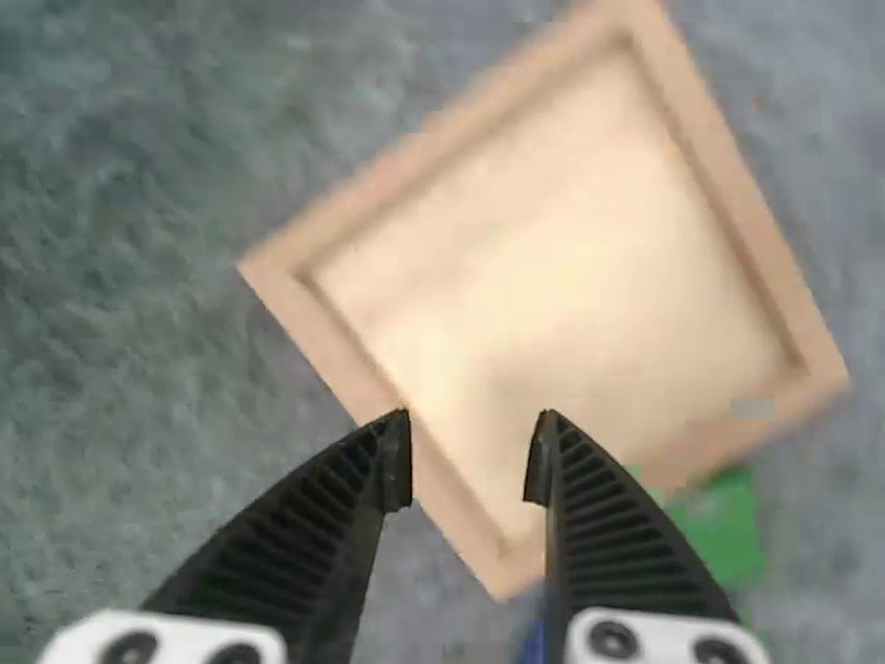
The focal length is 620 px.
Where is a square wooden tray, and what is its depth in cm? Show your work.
Pixel: (570, 249)
Opposite edges: (433, 117), (702, 476)
Apparent size = √((702 - 433)² + (476 - 117)²) = 449 px
Physical size ≈ 13.3 cm
Distance from the camera = focal length × physical size / apparent size = 620 × 13.3 / 449 = 18.4 cm
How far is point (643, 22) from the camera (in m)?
0.162
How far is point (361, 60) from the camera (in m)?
0.166
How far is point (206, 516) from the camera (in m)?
0.189
